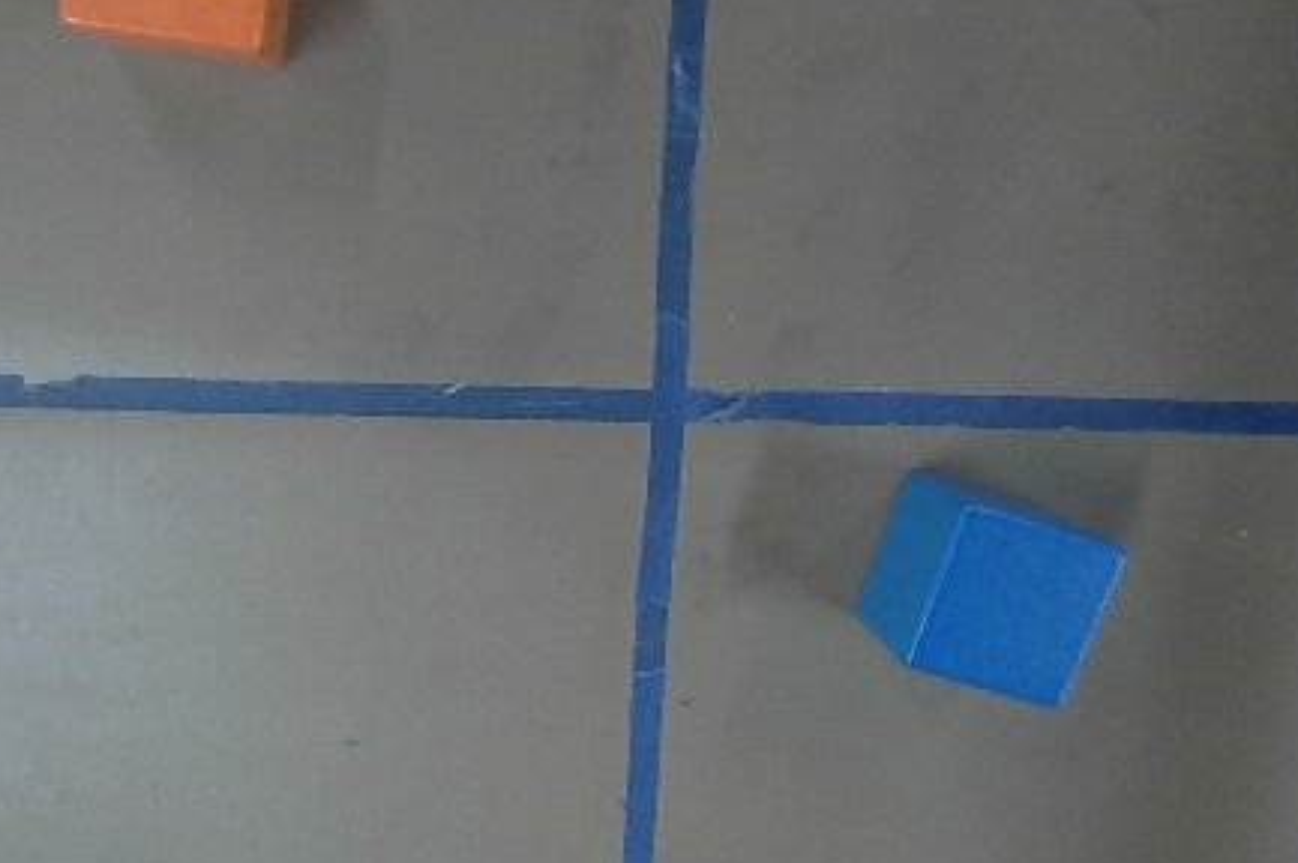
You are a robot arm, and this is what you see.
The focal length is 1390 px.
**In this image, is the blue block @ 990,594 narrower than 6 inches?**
yes

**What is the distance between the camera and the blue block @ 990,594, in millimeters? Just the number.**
380

